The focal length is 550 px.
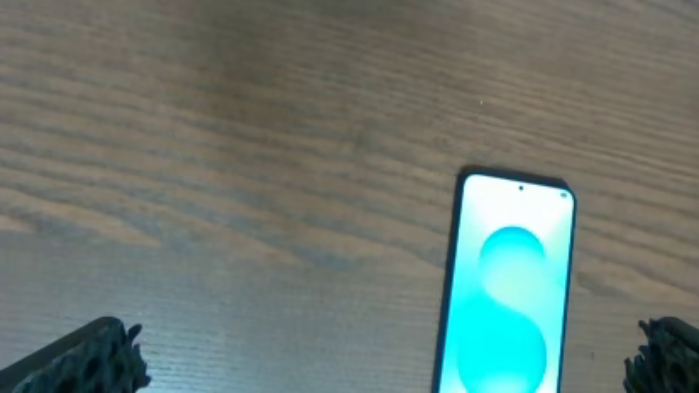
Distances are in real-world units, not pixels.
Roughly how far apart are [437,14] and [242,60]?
119 mm

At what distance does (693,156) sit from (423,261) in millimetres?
203

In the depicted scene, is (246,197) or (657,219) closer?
(246,197)

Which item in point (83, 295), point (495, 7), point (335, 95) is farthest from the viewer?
point (495, 7)

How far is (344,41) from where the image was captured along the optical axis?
31.0 centimetres

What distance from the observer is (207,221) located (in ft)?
0.953

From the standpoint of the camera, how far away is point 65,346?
3.34 inches

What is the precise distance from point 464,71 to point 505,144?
5.0cm

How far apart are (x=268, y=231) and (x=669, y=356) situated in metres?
0.233

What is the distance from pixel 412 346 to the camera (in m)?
0.309

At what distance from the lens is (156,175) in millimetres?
287

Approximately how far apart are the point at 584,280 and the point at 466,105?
129 mm

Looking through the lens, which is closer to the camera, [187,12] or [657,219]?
[187,12]

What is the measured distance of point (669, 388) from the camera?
3.26 inches

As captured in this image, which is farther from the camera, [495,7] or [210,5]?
[495,7]

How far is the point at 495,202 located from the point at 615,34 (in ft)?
0.485

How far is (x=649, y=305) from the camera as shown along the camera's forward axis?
340 millimetres

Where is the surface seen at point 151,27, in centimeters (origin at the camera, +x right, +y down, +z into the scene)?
(-10.4, -8.9, 29.0)

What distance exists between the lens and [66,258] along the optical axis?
277mm

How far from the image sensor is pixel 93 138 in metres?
0.282

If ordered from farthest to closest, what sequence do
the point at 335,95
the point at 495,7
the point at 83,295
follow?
1. the point at 495,7
2. the point at 335,95
3. the point at 83,295

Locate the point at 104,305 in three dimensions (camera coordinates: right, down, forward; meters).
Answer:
(-0.119, 0.053, 0.279)

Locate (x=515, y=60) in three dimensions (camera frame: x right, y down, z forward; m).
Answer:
(0.103, -0.085, 0.331)
